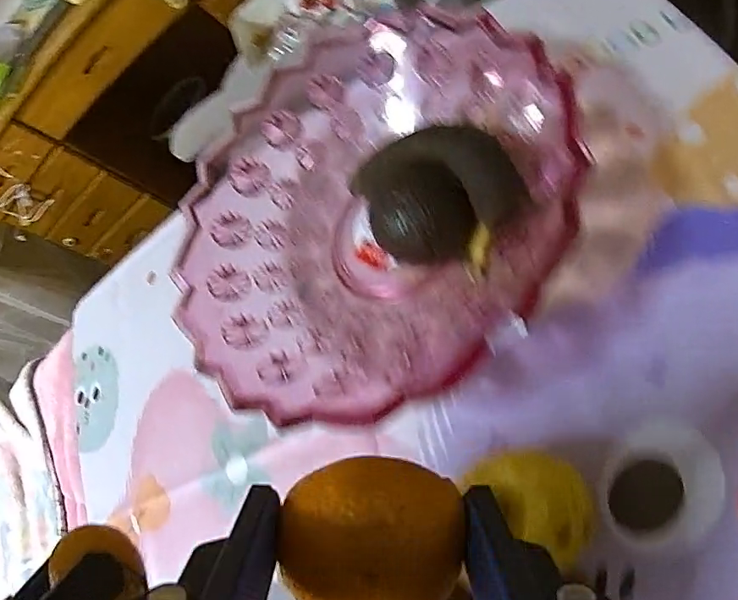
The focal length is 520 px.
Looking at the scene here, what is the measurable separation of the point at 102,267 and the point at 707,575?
1.716 m

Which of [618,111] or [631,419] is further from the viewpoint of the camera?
[618,111]

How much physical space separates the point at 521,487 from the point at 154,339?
35.5 cm

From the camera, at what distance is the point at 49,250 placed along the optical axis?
4.531 ft

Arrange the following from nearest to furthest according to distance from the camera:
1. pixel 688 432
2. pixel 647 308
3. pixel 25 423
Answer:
pixel 688 432 < pixel 647 308 < pixel 25 423

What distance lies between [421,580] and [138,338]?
0.420 metres

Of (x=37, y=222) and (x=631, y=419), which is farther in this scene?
(x=37, y=222)

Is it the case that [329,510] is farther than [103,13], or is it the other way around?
[103,13]

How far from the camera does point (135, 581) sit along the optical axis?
150mm

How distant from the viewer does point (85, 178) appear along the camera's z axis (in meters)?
1.192

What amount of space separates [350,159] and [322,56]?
80 millimetres

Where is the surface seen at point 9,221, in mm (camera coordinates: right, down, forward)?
(-990, -250, 1178)

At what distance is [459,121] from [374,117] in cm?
6.7

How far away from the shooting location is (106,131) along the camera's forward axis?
1.253 metres

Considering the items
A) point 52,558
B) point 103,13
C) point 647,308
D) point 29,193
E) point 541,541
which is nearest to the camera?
point 52,558

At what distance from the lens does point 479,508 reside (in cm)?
10.4

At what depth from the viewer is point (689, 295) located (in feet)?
0.765

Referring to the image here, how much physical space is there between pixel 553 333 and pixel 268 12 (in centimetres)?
79.3

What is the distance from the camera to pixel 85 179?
119.6cm

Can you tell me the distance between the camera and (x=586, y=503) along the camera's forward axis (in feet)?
0.638

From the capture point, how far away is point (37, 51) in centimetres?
97.5

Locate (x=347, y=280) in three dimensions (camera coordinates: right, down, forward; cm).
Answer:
(-1.4, -1.3, 34.5)

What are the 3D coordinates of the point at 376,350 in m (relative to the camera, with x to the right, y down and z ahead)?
(0.004, 0.031, 0.318)
